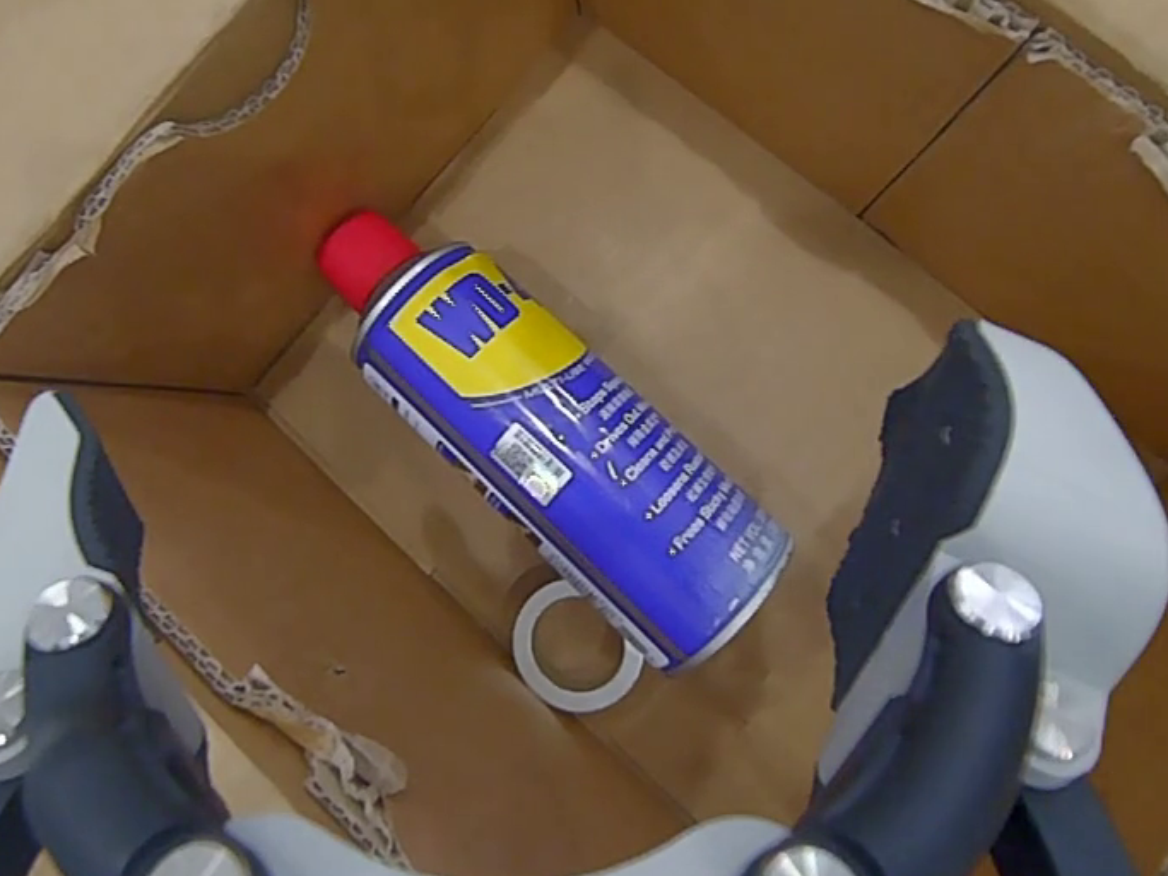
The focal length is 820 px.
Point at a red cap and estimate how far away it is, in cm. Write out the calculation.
Location: (365, 247)
Edge pixels: (333, 284), (393, 225)
Size in pixels = √((393 - 333)² + (284 - 225)²) = 84 px
Real size ≈ 3.1 cm
Distance from the camera = focal length × real size / size in pixels = 820 × 3.1 / 84 = 30.3 cm
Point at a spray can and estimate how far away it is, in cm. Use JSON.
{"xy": [676, 555], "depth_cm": 25.6}
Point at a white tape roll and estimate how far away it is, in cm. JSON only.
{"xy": [561, 698], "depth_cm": 30.6}
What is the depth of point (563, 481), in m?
0.26
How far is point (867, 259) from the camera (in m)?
0.32
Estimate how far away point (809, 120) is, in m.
0.28
